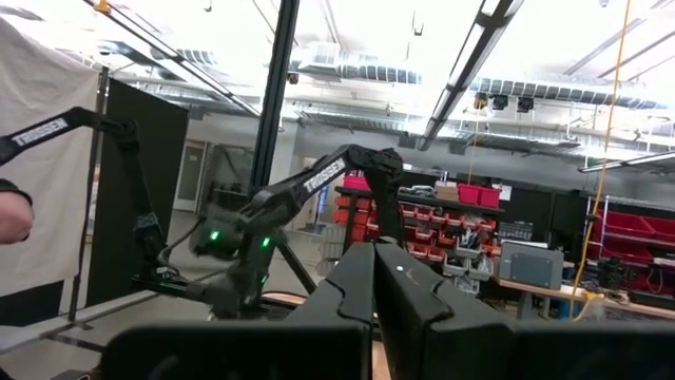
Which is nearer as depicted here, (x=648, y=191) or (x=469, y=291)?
(x=469, y=291)

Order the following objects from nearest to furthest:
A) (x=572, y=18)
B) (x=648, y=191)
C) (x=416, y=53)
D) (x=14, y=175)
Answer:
(x=14, y=175) < (x=572, y=18) < (x=416, y=53) < (x=648, y=191)

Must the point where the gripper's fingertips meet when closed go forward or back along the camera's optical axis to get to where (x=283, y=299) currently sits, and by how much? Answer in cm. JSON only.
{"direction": "forward", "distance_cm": 71.6}

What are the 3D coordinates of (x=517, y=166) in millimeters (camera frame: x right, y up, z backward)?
(2215, 319, -4223)

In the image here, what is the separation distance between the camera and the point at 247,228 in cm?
54.3

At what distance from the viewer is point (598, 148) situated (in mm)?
4000

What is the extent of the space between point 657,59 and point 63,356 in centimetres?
506.9

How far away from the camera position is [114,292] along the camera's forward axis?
2645mm

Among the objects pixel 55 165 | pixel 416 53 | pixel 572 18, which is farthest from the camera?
pixel 416 53

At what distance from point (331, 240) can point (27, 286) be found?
190.7 centimetres

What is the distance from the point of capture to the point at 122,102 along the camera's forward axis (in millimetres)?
2424

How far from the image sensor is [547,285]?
199.6 centimetres

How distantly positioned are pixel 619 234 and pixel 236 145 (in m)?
4.549

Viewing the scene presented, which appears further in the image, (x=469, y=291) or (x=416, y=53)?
(x=416, y=53)

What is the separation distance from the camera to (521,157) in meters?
4.225

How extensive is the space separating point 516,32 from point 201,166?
13.150 ft

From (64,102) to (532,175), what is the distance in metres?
4.589

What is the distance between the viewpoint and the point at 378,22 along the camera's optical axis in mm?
3218

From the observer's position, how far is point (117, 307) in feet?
8.699

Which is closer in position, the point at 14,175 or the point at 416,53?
the point at 14,175

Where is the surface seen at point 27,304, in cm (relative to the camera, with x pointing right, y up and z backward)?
(-194.8, -70.4, -211.8)

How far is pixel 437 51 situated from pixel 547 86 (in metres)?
1.162

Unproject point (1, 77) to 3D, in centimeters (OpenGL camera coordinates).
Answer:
(-170.6, 57.8, -171.6)

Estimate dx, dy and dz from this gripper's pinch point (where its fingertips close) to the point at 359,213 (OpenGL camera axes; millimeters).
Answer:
(133, -137, -2335)

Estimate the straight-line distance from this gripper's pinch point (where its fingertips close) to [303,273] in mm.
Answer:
669

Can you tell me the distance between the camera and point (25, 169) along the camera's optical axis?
1.901 m

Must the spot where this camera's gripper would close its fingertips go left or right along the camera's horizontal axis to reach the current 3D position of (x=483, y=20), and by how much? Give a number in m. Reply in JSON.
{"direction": "right", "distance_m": 0.843}
